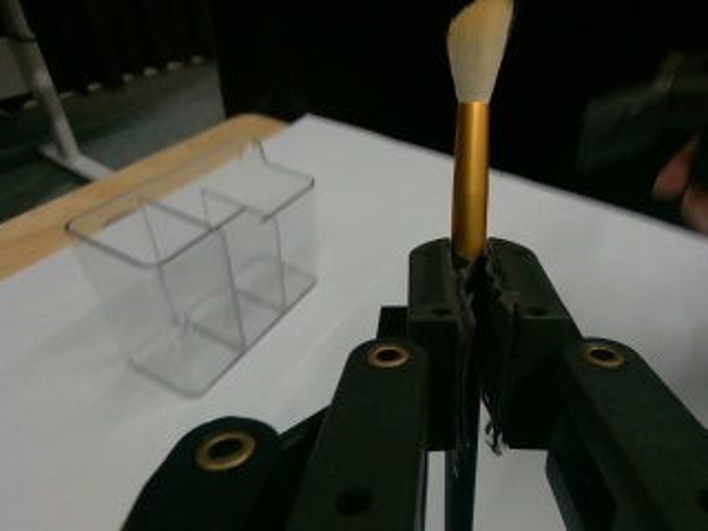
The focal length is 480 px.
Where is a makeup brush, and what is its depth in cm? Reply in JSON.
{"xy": [479, 27], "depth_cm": 9.4}
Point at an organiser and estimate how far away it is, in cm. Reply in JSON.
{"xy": [195, 248], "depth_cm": 23.3}
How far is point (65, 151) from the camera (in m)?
1.511
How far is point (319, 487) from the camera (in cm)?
4.9
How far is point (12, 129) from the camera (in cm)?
172.1
